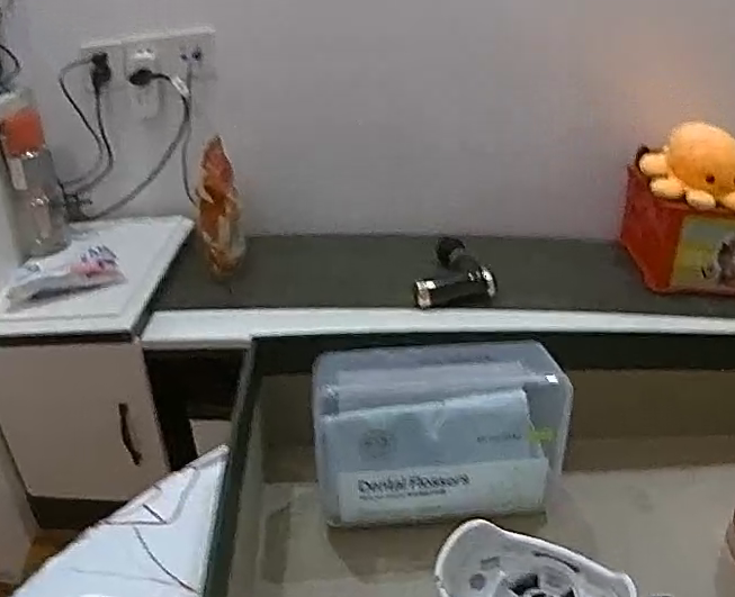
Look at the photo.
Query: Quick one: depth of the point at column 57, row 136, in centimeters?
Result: It's 119.4 centimeters away.
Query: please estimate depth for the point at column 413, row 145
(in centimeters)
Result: About 122.2 centimeters from the camera.
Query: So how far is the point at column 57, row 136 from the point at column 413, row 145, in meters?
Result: Around 0.659 meters, point to point.
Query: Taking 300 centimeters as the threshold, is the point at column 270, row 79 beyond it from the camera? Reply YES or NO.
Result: NO
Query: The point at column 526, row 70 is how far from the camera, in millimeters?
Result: About 1155 millimeters from the camera.
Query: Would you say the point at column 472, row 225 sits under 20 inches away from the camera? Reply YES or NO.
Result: NO
